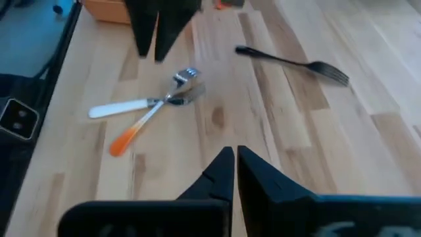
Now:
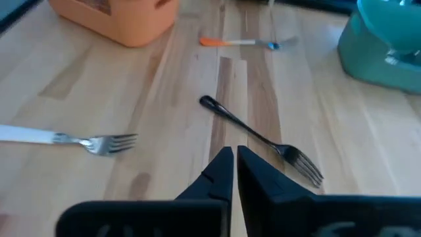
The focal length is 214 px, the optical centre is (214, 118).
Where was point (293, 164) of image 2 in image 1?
[323, 72]
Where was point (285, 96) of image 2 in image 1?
[300, 28]
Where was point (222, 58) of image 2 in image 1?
[239, 14]
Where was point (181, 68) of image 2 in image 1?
[210, 31]
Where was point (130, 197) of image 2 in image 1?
[216, 124]
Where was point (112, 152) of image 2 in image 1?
[190, 101]
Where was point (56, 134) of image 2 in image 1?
[147, 100]
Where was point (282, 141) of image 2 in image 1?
[309, 61]
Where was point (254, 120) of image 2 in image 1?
[282, 52]
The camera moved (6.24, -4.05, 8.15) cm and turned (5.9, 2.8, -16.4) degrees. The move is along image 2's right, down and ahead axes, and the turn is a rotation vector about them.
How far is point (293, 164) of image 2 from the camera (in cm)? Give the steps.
Same point in image 1: (323, 72)
Lens distortion: small
With the camera's turn undone = (323, 72) rotated by (-5.9, -2.8, 16.4) degrees = (314, 125)
Parallax in y = 125 - 164 = -39 px
Pixels from centre = 125 - 118 = 7 px
Depth = (focal length · move down - pixels from centre · move ahead) / parallax = (214 · (-4.05) - 7 · 8.15) / (-39) = (-866.7 - 57.05) / (-39) = -923.75 / (-39) = 23.7 cm
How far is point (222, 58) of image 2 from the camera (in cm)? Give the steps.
Same point in image 1: (239, 14)
Lens distortion: small
With the camera's turn undone = (239, 14) rotated by (-5.9, -2.8, 16.4) degrees = (252, 50)
Parallax in x = 252 - 222 = 30 px
Pixels from centre = 252 - 214 = 38 px
Depth = (focal length · move right - pixels from centre · move ahead) / parallax = (214 · 6.24 - 38 · 8.15) / 30 = (1335.36 - 309.7) / 30 = 1025.66 / 30 = 34.2 cm
